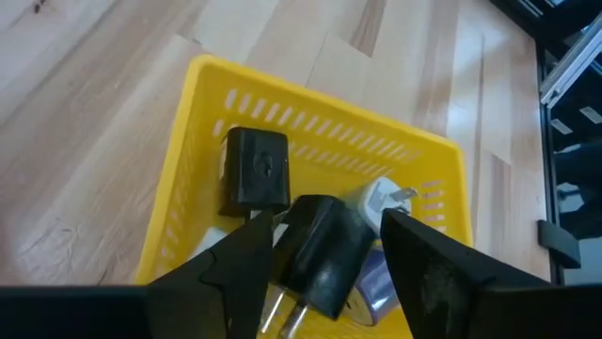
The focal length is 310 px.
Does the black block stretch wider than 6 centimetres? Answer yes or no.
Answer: no
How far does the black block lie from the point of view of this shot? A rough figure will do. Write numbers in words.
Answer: fifteen centimetres
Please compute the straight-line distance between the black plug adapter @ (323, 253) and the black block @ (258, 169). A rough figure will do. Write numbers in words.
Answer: five centimetres
